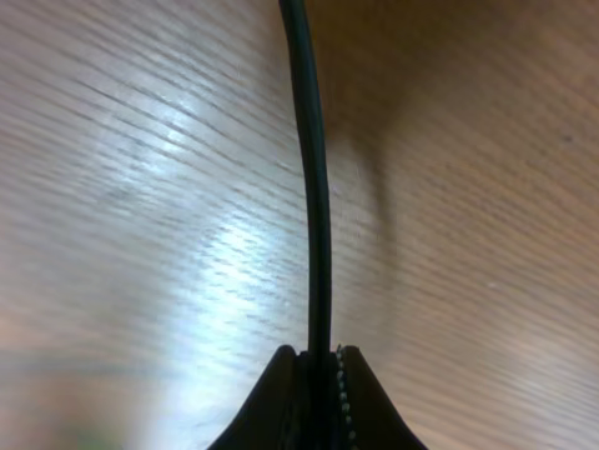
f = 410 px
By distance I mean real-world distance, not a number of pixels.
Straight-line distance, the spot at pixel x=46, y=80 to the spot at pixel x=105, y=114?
roughly 1.6 cm
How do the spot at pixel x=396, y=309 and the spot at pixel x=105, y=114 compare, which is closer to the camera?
the spot at pixel x=105, y=114
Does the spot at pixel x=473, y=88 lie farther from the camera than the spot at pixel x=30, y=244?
no
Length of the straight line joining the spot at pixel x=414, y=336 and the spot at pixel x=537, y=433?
roughly 10.2 cm
